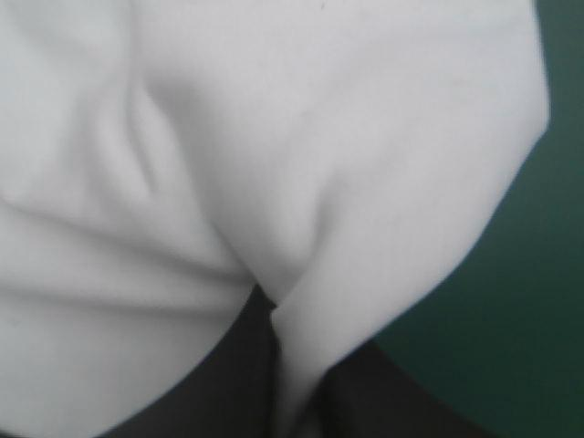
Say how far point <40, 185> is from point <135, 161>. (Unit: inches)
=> 1.4 inches
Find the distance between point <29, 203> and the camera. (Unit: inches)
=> 6.1 inches
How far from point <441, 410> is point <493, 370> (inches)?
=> 4.9 inches
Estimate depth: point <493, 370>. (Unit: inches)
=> 6.8 inches
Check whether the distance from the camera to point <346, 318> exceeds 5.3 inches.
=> No
